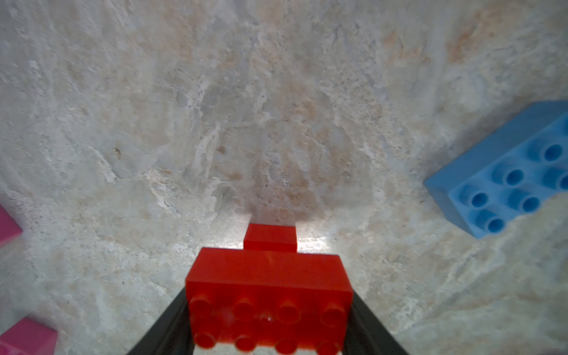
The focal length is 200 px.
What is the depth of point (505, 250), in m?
0.125
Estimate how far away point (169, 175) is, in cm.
13.0
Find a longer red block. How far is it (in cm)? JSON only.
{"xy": [302, 306], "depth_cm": 6.8}
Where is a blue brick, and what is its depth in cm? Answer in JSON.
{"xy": [498, 182], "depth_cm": 9.5}
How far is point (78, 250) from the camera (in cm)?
15.2
